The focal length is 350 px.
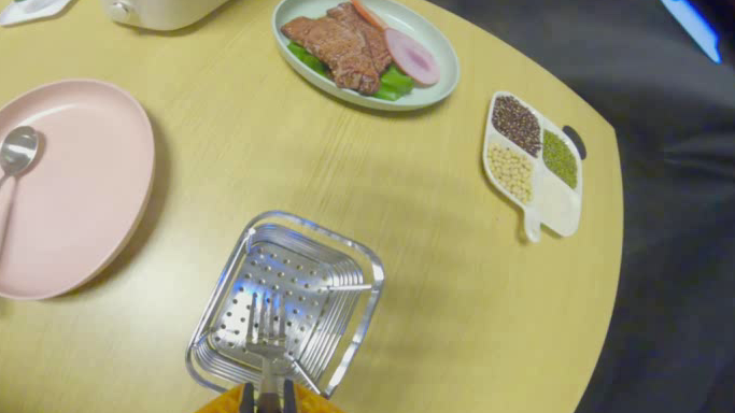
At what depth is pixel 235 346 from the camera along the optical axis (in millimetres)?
230

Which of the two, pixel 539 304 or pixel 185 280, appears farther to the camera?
pixel 539 304

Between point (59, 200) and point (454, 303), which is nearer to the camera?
point (59, 200)

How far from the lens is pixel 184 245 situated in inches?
9.67

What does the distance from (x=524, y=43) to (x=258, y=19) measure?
48.1 cm

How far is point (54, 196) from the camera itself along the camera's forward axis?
209 mm

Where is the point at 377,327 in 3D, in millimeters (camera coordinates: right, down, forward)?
(12, 113, 278)

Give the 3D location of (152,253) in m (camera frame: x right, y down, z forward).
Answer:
(-0.165, 0.039, 0.235)

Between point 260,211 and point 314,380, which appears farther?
point 260,211

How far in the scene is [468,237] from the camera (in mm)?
334

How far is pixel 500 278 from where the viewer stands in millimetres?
335

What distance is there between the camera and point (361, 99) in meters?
0.306

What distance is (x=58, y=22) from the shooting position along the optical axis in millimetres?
259

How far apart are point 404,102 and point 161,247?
0.859ft

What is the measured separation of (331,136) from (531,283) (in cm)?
26.8

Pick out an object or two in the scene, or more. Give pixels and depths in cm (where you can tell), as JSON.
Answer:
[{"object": "pink plate", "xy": [85, 184], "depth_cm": 22.2}, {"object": "fork", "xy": [266, 340]}, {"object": "wire cutlery holder", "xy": [356, 265]}, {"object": "round table", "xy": [225, 141], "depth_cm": 28.4}]

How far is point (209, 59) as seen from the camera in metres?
0.306

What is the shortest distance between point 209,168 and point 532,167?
329mm
